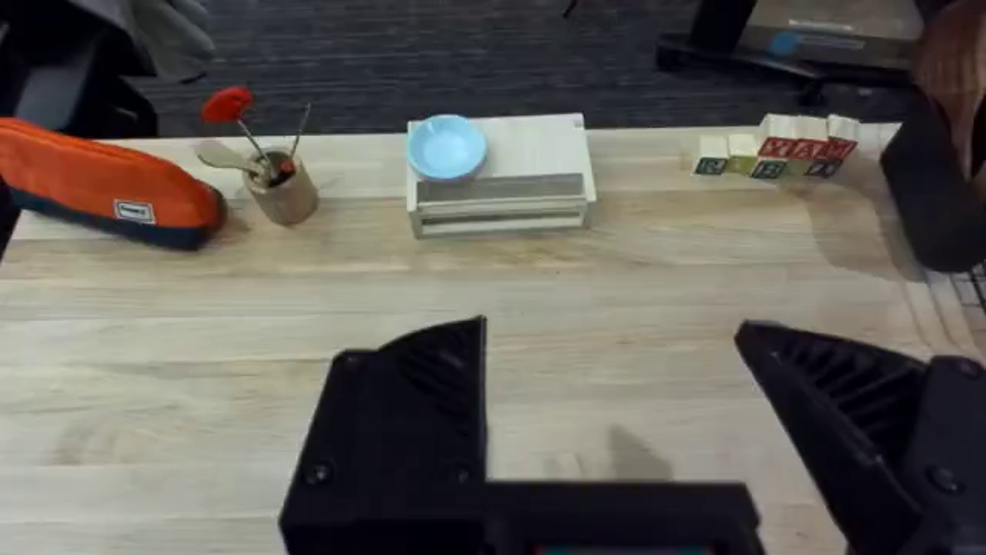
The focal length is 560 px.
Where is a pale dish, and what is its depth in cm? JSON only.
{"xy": [447, 150], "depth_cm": 55.9}
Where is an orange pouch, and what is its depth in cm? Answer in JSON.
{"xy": [107, 182], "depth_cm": 53.9}
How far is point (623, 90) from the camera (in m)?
1.847
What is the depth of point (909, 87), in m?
1.801
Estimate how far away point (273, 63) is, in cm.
193.8
